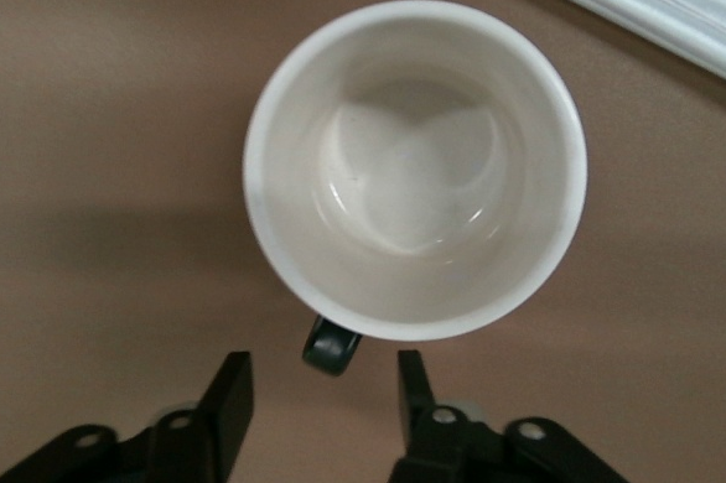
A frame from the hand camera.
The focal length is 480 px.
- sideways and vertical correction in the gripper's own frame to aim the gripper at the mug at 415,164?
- Move 0.036 m right and 0.069 m up.
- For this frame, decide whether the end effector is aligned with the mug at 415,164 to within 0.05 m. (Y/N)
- N
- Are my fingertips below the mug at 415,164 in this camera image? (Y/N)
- Y.
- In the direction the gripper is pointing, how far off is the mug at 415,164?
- That'd be 0.042 m.
